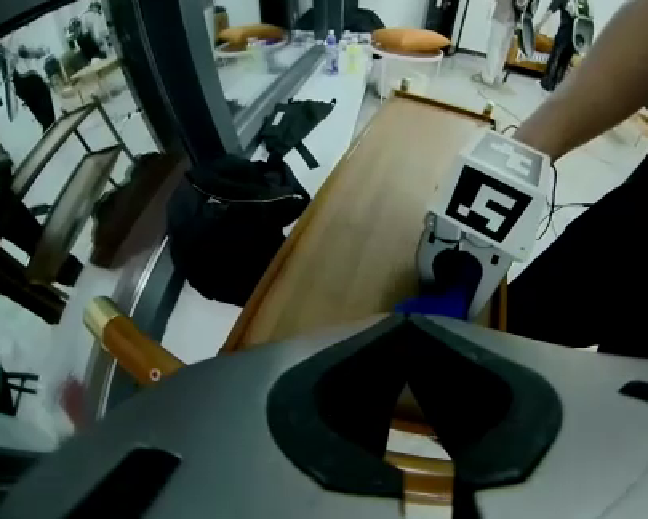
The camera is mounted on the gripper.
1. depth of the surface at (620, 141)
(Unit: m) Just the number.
1.155
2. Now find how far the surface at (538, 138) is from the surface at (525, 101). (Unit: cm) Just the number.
288.6
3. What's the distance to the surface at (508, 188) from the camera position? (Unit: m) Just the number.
0.116
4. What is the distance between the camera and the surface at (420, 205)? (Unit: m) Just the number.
0.351
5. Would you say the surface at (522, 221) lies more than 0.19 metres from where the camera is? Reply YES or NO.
NO
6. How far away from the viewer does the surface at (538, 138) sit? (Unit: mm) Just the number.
138
